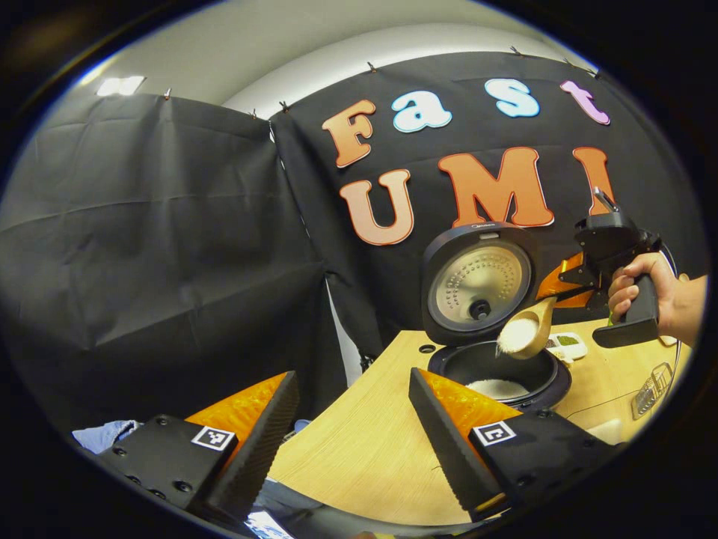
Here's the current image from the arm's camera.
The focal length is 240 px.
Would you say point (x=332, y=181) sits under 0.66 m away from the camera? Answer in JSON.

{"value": false}

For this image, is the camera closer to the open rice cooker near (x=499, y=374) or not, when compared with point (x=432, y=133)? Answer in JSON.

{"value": true}

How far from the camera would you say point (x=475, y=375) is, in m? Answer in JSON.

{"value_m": 0.41}

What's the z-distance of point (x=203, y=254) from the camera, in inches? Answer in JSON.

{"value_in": 24}

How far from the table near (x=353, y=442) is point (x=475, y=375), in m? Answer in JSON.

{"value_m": 0.29}

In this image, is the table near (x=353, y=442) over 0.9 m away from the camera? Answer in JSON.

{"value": false}

